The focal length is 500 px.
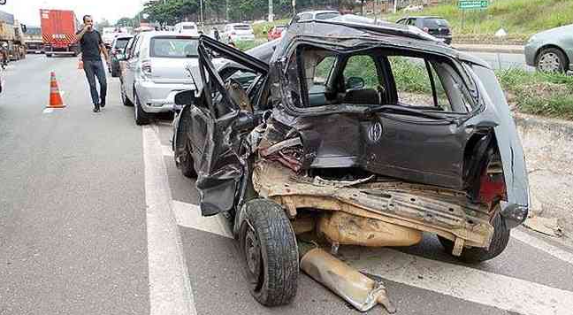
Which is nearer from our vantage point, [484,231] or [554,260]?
[484,231]

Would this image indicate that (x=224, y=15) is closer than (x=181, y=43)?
No

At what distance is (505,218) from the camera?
116 inches

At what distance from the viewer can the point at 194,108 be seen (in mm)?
5101

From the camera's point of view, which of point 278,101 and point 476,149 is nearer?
point 476,149

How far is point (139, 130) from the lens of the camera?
28.2ft

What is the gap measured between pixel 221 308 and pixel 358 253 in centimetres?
124

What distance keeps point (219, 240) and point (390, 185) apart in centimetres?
154

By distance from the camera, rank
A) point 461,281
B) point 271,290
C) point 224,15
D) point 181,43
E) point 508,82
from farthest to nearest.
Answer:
1. point 224,15
2. point 181,43
3. point 508,82
4. point 461,281
5. point 271,290

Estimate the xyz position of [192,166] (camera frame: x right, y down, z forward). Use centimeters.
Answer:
(-107, 11, 572)

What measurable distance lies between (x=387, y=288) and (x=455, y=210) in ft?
2.35

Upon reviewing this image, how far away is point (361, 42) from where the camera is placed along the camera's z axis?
3.23 m

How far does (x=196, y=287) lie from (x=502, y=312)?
1.99m

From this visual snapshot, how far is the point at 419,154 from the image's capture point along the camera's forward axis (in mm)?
3116

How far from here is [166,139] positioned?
7.95 meters

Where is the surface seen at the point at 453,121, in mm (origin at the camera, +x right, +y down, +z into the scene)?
(988, -213, 2988)

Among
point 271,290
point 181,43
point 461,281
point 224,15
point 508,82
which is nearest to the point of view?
point 271,290

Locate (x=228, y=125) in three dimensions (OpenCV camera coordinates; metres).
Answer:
(-0.46, -0.25, 3.95)

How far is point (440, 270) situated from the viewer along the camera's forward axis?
3771 millimetres

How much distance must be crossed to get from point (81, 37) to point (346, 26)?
8.07 m

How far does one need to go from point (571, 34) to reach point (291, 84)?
8414 millimetres

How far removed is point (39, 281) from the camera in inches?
135

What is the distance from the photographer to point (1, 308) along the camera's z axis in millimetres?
3114
